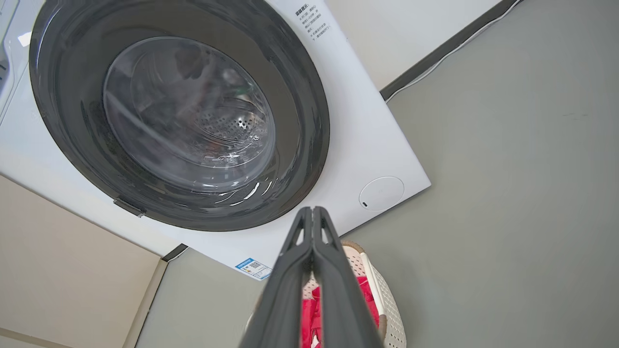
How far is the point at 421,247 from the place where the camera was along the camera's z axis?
52.2 centimetres

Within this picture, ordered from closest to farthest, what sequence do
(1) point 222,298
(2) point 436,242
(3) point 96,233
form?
(2) point 436,242 → (1) point 222,298 → (3) point 96,233

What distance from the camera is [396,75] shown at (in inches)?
35.38

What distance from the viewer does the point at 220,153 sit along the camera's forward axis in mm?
519

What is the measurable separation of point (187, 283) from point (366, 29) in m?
1.35

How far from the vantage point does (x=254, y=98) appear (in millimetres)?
432

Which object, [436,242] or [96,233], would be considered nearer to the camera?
[436,242]

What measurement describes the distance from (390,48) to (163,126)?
77.7 cm

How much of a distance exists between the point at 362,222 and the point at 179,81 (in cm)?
53.5

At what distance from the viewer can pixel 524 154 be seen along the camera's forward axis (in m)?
0.49

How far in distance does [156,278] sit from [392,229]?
1.36 meters

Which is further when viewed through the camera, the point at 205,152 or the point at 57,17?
the point at 205,152

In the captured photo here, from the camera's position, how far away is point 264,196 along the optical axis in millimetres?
520

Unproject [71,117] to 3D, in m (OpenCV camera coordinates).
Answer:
(-0.406, -0.098, 0.390)

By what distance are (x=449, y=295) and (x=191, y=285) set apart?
3.650 ft

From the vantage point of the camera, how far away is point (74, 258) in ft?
3.47

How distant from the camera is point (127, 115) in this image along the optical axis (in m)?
0.44

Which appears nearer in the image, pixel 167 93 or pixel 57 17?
pixel 57 17

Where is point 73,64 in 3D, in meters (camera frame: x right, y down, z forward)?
(-0.356, -0.167, 0.341)

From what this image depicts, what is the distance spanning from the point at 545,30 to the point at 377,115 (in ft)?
2.08

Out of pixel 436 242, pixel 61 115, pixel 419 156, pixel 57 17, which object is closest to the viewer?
pixel 57 17

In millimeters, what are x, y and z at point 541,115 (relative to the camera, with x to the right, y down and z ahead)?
(524, -132, 509)

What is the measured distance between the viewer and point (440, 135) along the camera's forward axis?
2.180ft
